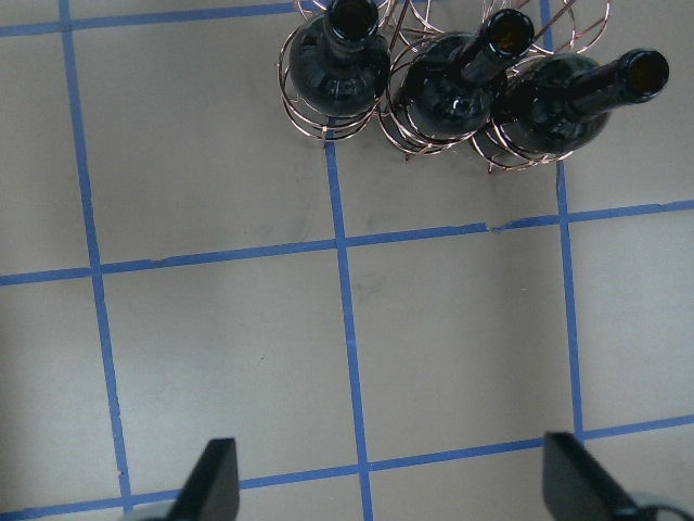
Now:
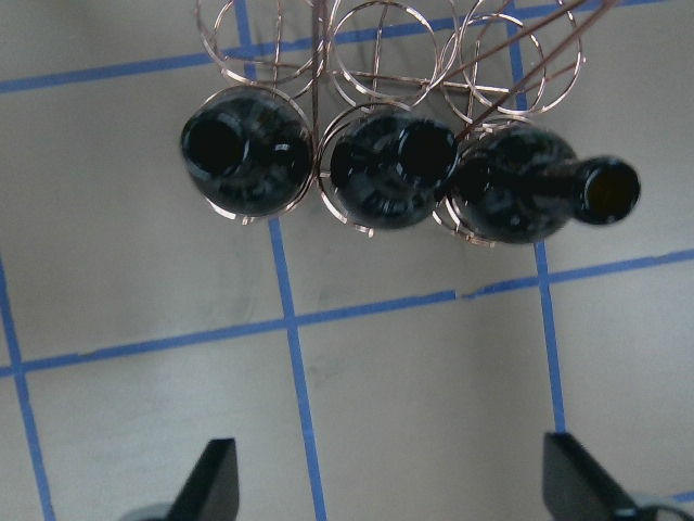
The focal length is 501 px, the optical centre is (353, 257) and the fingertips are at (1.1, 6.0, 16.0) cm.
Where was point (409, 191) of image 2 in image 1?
[474, 91]
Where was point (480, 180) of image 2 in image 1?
[530, 94]
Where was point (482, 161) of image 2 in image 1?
[530, 82]
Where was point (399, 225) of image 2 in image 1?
[459, 128]
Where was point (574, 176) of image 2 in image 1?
[615, 67]
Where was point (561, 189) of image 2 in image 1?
[602, 83]
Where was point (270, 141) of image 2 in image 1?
[372, 43]
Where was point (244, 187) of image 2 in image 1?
[341, 84]
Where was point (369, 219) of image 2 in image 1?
[436, 121]
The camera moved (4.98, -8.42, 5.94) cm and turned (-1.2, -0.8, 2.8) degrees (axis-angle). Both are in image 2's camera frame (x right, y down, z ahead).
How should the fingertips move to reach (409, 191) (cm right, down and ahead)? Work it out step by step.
In image 1: (474, 91)
Lens distortion: small
With the camera's turn undone = (474, 91) rotated by (1.2, 0.8, -2.8) degrees = (474, 73)
Shift in y = 73 - 191 = -118 px
Pixels from centre = 73 - 257 = -184 px
Depth = (focal length * move down - pixels from centre * move ahead) / shift = (501 * (-8.42) - (-184) * 5.94) / (-118) = (-4218.42 - (-1092.96)) / (-118) = -3125.46 / (-118) = 26.5 cm
Right of the camera = (x - centre x) * depth / focal length = (409 - 353) * 26.5 / 501 = 3.0 cm
Down from the camera = (y - centre y) * depth / focal length = (191 - 257) * 26.5 / 501 = -3.5 cm
Offset = (right, down, depth) - fingertips = (3.0, -3.5, 26.5) - (1.1, 6.0, 16.0) = (1.9, -9.5, 10.5) cm
Would the fingertips close on that exact spot? no
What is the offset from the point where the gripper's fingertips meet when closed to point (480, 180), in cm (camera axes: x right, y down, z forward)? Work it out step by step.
In image 1: (530, 94)
Lens distortion: small
With the camera's turn undone = (530, 94) rotated by (1.2, 0.8, -2.8) degrees = (531, 73)
Shift in y = 73 - 180 = -107 px
Pixels from centre = 73 - 257 = -184 px
Depth = (focal length * move down - pixels from centre * move ahead) / shift = (501 * (-8.42) - (-184) * 5.94) / (-107) = (-4218.42 - (-1092.96)) / (-107) = -3125.46 / (-107) = 29.2 cm
Right of the camera = (x - centre x) * depth / focal length = (480 - 353) * 29.2 / 501 = 7.4 cm
Down from the camera = (y - centre y) * depth / focal length = (180 - 257) * 29.2 / 501 = -4.5 cm
Offset = (right, down, depth) - fingertips = (7.4, -4.5, 29.2) - (1.1, 6.0, 16.0) = (6.3, -10.5, 13.2) cm
Would the fingertips close on that exact spot? no
